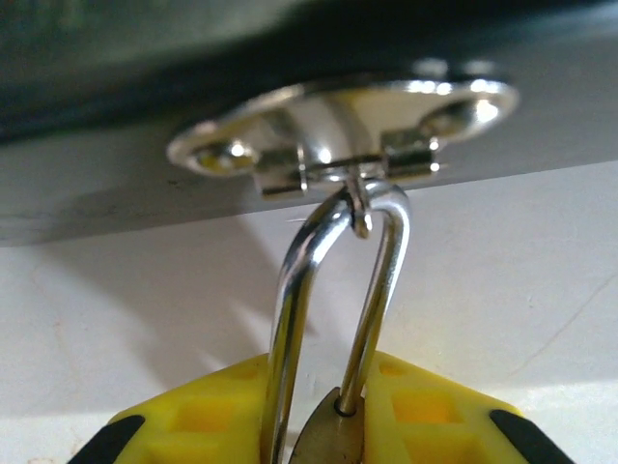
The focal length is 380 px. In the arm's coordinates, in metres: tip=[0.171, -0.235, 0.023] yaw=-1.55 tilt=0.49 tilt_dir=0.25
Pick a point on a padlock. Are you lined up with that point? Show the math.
Padlock: at (326, 437)
Going straight down, the gripper lands at: (320, 359)
Gap right in the image: about 0.004 m
Gap up in the image: about -0.010 m
Image right, in the arm's axes = (cos(yaw), sin(yaw)) = (cos(-1.55), sin(-1.55)) = (0.021, -1.000)
Image up, in the arm's axes = (-sin(yaw), cos(yaw)) = (1.000, 0.021)
Move = gap right * image right + gap up * image up = 0.004 * (0.021, -1.000) + (-0.010) * (1.000, 0.021) = (-0.010, -0.004) m
Target = tip + move = (0.171, -0.235) + (-0.010, -0.004) = (0.161, -0.239) m
Distance to move = sqrt((-0.010)^2 + (-0.004)^2) = 0.011 m
Lined up (within 0.02 m)? 0.011 < 0.02, so yes
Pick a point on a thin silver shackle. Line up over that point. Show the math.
Thin silver shackle: at (293, 290)
Going straight down, the gripper lands at: (320, 359)
Gap right in the image: about 0.001 m
Gap up in the image: about 0.025 m
Image right, in the arm's axes = (cos(yaw), sin(yaw)) = (cos(-1.55), sin(-1.55)) = (0.021, -1.000)
Image up, in the arm's axes = (-sin(yaw), cos(yaw)) = (1.000, 0.021)
Move = gap right * image right + gap up * image up = 0.001 * (0.021, -1.000) + 0.025 * (1.000, 0.021) = (0.025, 0.000) m
Target = tip + move = (0.171, -0.235) + (0.025, 0.000) = (0.196, -0.235) m
Distance to move = sqrt(0.025^2 + 0.000^2) = 0.025 m
Lined up before moving (within 0.02 m)? 0.025 >= 0.02, so no
